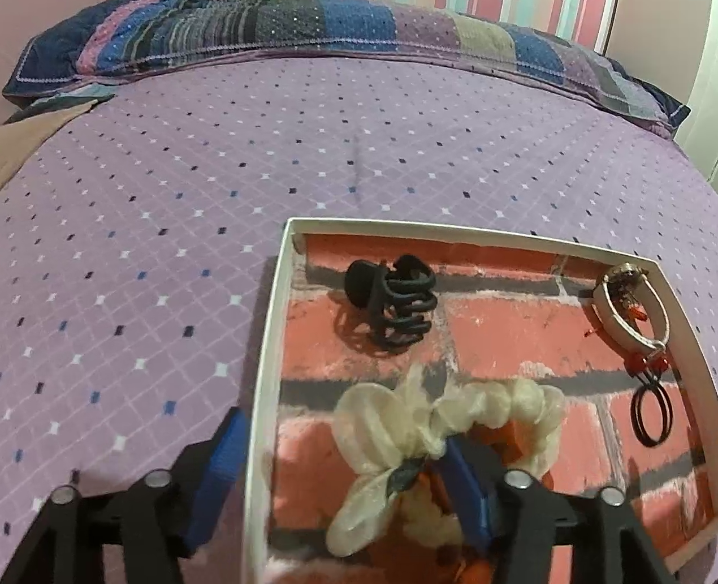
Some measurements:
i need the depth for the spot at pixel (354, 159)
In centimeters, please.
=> 33.7
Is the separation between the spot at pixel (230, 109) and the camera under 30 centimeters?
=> Nope
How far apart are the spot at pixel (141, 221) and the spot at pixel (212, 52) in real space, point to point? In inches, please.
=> 25.3
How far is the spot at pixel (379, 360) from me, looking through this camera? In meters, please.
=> 0.192
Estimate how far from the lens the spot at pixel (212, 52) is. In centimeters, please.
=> 62.7
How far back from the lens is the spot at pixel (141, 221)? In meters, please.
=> 0.260
